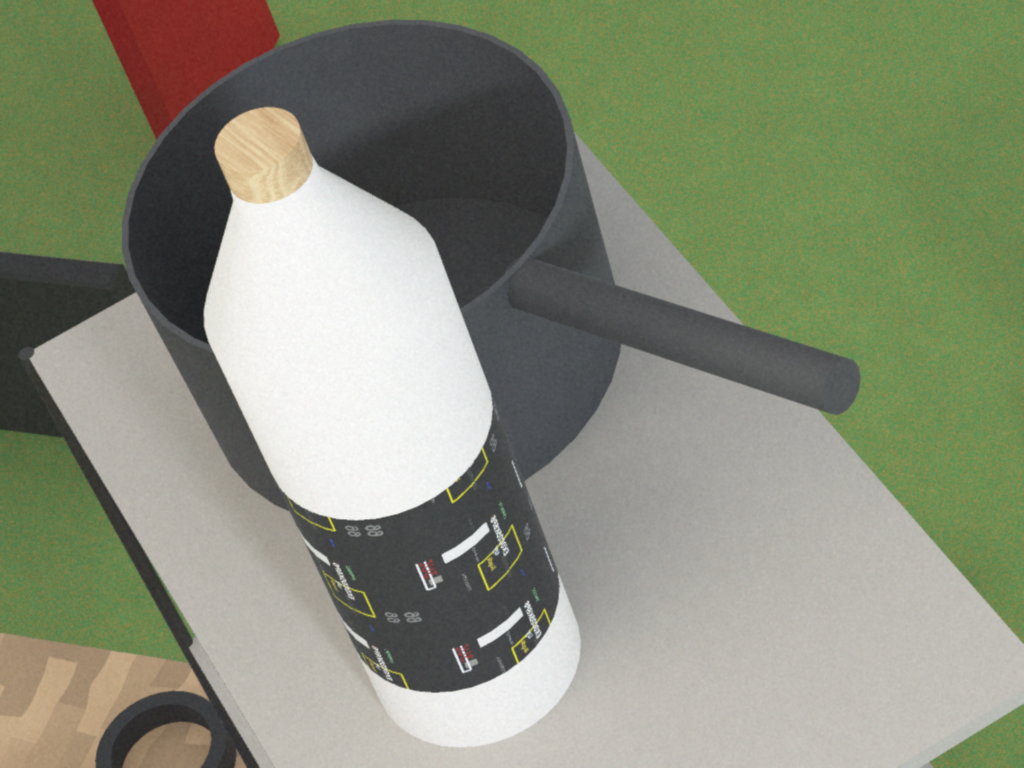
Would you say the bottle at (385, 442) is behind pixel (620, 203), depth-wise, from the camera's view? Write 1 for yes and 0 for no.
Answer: 0
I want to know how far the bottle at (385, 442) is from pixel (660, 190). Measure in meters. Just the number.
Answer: 2.47
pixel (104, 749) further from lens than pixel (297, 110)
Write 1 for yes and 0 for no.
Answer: 1
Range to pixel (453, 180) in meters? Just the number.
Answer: 1.39
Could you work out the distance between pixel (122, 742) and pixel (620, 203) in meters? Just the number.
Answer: 0.92
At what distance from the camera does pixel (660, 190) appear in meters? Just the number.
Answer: 3.50
